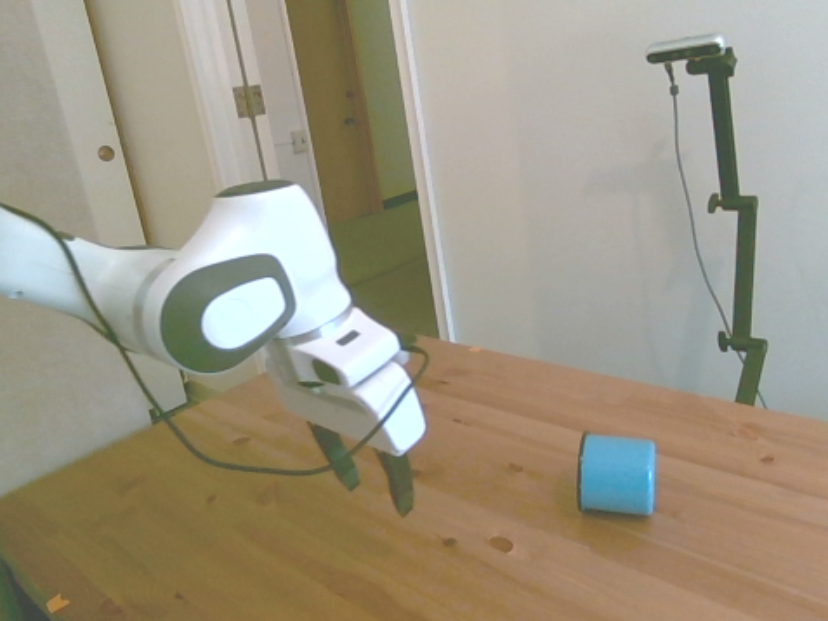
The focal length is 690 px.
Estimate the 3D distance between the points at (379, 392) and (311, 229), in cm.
15.2
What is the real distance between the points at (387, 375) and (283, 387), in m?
0.168
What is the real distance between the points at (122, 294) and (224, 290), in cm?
11.1
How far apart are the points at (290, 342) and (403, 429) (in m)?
0.125
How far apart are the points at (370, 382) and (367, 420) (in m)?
0.047
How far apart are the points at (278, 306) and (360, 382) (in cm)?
9.6
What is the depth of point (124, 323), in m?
0.562
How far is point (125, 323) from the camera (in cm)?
56.0
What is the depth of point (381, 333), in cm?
61.3
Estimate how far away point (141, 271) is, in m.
0.567
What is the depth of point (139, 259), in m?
0.591
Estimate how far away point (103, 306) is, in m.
0.578
